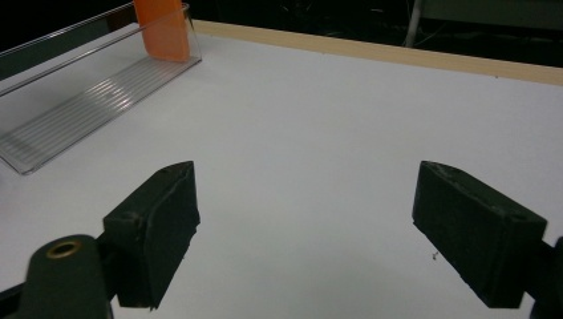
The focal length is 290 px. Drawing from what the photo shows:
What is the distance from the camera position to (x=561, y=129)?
245mm

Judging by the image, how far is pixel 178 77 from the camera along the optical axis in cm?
37.7

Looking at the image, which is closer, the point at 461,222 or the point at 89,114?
the point at 461,222

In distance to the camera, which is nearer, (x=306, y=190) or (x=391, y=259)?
(x=391, y=259)

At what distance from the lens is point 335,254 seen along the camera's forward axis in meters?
0.186

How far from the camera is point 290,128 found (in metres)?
0.282

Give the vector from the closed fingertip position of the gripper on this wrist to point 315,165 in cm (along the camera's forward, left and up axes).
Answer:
(13.1, -2.0, 0.1)

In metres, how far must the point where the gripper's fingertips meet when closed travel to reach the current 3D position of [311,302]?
0.094

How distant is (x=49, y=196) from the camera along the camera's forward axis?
9.68 inches

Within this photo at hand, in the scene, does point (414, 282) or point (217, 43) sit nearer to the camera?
point (414, 282)

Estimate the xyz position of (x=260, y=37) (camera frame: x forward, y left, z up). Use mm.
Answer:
(492, 34, 207)

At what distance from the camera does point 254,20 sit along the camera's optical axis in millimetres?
1539

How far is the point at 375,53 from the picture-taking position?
417 mm

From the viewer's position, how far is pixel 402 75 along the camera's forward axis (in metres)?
0.330

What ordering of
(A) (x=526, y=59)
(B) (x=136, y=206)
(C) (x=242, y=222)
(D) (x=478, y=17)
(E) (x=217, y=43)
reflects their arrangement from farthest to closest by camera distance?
(A) (x=526, y=59) → (D) (x=478, y=17) → (E) (x=217, y=43) → (C) (x=242, y=222) → (B) (x=136, y=206)

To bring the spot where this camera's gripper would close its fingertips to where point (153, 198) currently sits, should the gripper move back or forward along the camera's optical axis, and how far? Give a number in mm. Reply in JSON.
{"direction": "back", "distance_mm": 42}

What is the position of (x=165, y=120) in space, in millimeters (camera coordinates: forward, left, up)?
(311, 125, 42)

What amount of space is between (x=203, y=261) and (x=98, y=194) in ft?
0.396

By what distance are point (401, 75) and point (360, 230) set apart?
215mm

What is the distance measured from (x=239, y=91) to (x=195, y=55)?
11.3 cm

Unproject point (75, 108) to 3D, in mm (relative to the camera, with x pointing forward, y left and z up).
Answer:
(343, 246, 61)

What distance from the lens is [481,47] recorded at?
1.613 m

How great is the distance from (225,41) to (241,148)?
0.256 m

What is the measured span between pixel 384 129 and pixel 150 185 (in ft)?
0.767

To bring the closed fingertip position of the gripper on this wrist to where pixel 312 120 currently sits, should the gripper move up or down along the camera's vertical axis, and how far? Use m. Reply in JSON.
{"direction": "up", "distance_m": 0.045}

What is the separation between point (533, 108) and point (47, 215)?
43.6cm

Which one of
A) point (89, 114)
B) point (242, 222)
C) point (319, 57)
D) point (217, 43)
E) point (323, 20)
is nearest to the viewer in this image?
point (242, 222)
